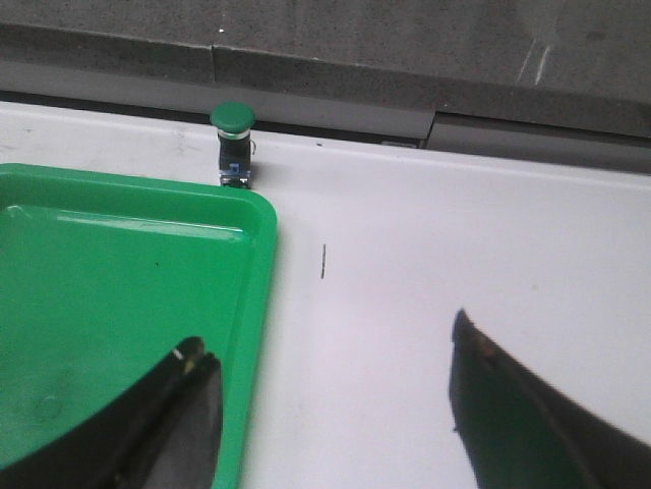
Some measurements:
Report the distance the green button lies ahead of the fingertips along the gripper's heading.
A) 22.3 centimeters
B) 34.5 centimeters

B)

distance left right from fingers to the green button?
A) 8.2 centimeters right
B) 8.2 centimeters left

B)

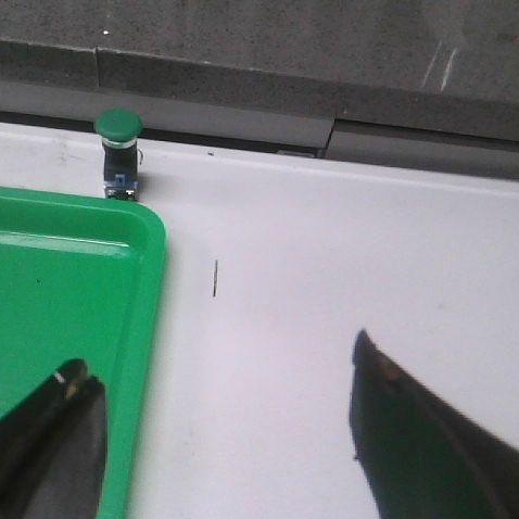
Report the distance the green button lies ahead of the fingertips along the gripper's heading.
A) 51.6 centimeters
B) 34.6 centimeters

B)

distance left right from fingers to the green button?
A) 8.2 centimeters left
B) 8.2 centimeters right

A)

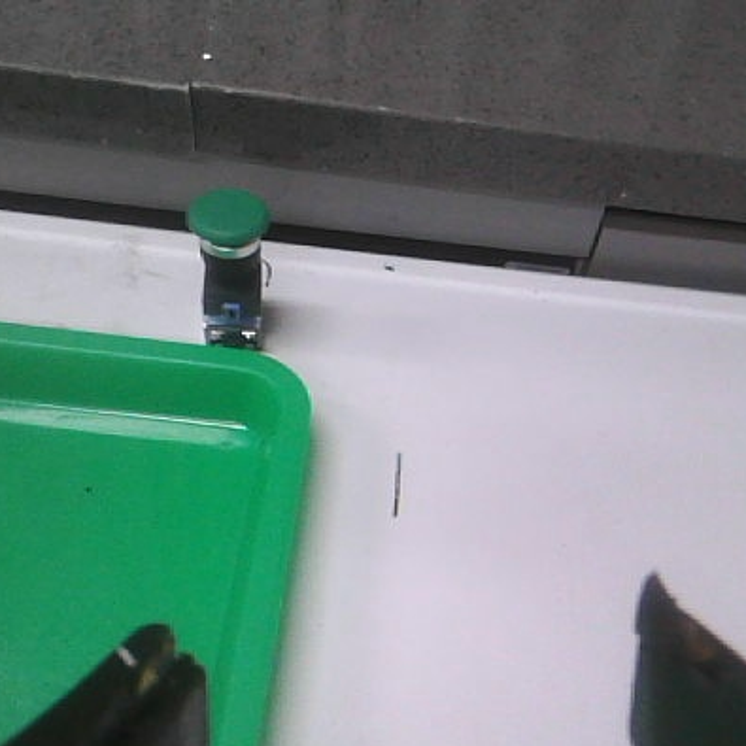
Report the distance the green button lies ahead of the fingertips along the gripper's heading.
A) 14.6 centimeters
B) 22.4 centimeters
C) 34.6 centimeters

C)

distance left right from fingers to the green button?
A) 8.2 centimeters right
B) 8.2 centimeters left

B)

